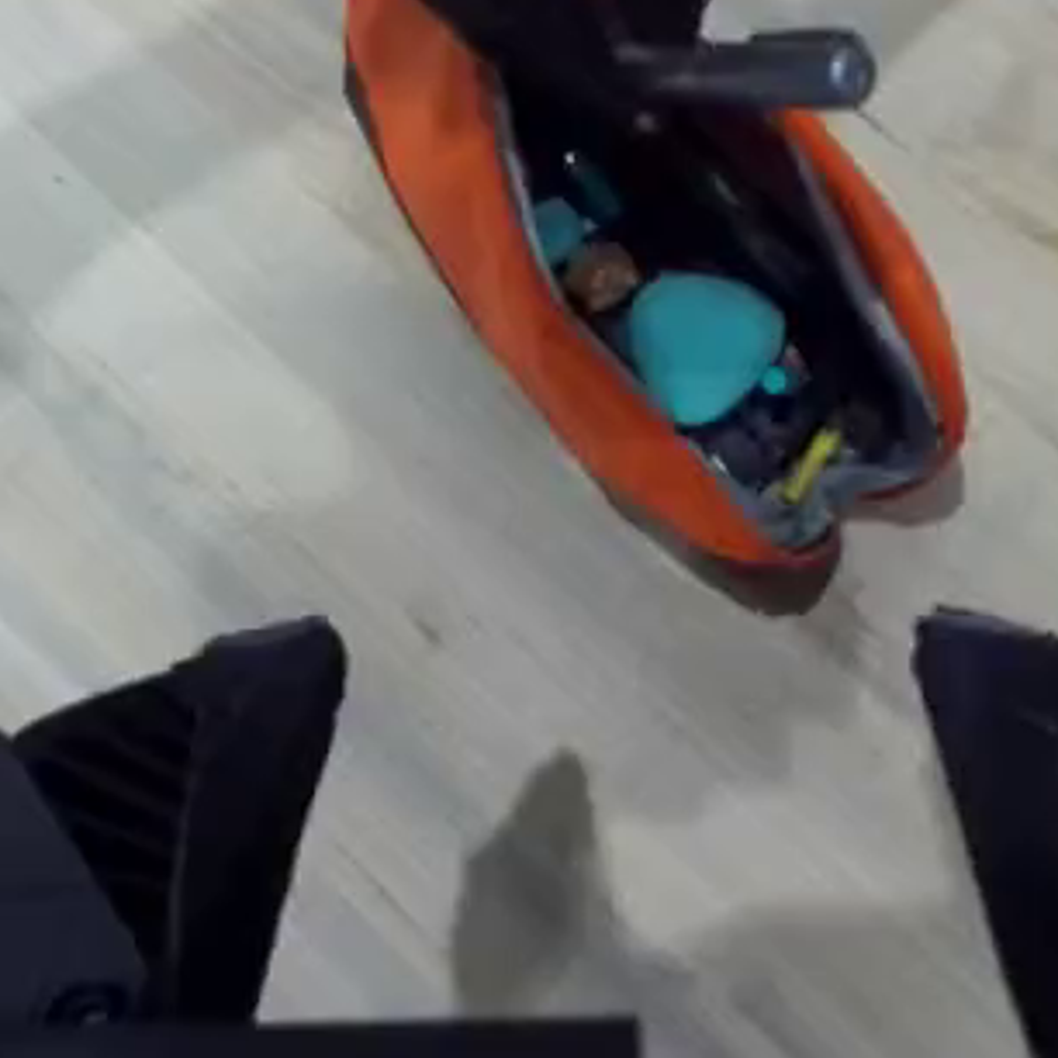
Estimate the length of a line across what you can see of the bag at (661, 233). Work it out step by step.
Physical size ≈ 10.9 cm
Endpoints: (454, 295), (858, 176)
Size in the image = √((858 − 454)² + (295 − 176)²) = 421 px
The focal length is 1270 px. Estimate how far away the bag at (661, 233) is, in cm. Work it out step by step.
Distance from the camera = focal length × physical size / size in the image = 1270 × 10.9 / 421 = 32.9 cm
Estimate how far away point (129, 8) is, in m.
0.431
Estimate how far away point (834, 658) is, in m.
0.364
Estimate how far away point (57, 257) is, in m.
0.414
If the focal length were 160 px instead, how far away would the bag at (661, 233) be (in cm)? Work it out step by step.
Distance from the camera = focal length × physical size / size in the image = 160 × 10.9 / 421 = 4.1 cm
